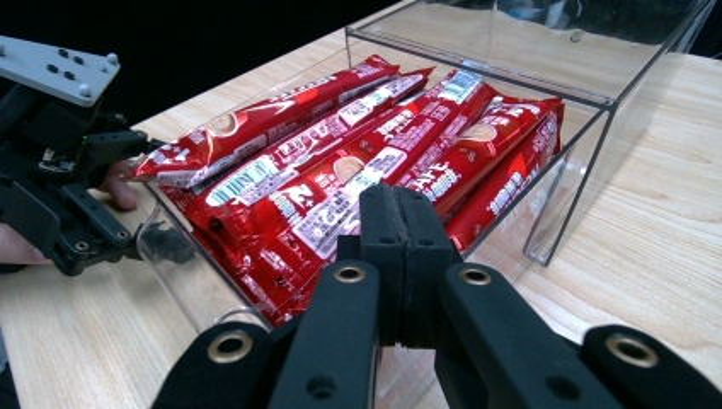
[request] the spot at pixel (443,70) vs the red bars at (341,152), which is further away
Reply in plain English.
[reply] In this photo, of the spot at pixel (443,70) and the red bars at (341,152), the more distant one is the spot at pixel (443,70).
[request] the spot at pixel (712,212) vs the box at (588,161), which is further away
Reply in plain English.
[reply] In this photo, of the spot at pixel (712,212) and the box at (588,161), the more distant one is the spot at pixel (712,212).
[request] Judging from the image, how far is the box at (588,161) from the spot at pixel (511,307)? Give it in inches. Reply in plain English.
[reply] The vector from the box at (588,161) to the spot at pixel (511,307) has a length of 5.1 inches.
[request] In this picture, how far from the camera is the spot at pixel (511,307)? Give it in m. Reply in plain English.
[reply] The distance from the camera to the spot at pixel (511,307) is 0.063 metres.
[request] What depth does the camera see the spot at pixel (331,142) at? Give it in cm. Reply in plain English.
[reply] Along the camera's viewing axis, the spot at pixel (331,142) is 17.1 centimetres out.
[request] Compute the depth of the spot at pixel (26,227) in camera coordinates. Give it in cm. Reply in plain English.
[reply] The spot at pixel (26,227) is at a depth of 19.1 centimetres.
